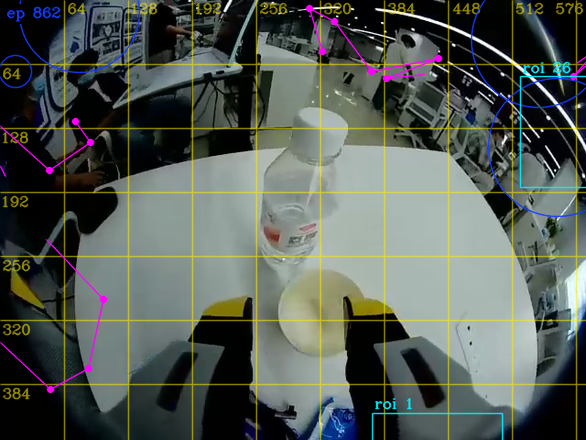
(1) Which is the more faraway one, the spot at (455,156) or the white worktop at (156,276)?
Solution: The spot at (455,156)
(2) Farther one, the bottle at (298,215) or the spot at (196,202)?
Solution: The spot at (196,202)
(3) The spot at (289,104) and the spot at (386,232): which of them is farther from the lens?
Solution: The spot at (289,104)
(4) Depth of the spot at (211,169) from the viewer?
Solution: 297 millimeters
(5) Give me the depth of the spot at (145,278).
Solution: 174 millimeters
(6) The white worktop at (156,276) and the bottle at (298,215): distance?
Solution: 189 millimeters
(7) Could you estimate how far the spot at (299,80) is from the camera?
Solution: 1375 millimeters
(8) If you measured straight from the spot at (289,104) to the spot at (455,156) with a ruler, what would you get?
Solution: 1808 millimeters
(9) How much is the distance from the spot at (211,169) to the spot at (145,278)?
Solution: 201 millimeters
